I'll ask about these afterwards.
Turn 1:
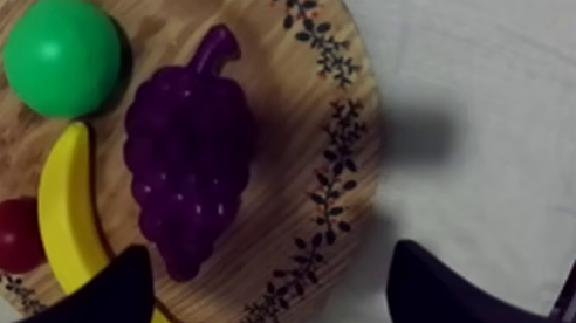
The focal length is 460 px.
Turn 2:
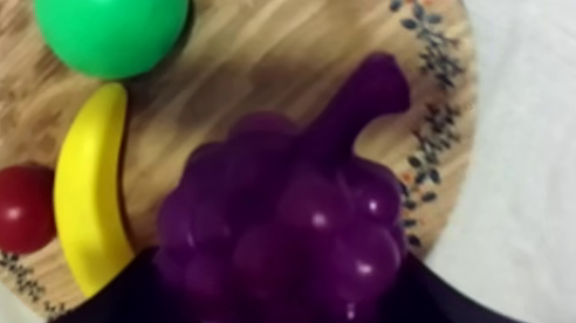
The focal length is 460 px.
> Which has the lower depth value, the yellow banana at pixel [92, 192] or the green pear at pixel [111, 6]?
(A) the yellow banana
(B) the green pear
(B)
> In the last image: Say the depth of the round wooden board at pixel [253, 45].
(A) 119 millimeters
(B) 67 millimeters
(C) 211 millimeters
(C)
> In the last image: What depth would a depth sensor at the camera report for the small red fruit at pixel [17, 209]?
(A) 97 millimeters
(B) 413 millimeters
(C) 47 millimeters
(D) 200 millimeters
(D)
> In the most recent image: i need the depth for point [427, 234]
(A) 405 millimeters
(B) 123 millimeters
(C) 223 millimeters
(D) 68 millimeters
(C)
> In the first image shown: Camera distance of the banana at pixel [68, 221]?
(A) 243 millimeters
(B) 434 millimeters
(A)
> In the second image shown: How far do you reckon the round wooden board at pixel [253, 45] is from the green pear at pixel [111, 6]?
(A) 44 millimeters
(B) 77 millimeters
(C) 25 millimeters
(B)
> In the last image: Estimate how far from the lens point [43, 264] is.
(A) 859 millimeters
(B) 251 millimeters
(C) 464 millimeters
(B)
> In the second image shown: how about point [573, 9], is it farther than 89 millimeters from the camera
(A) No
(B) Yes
(B)
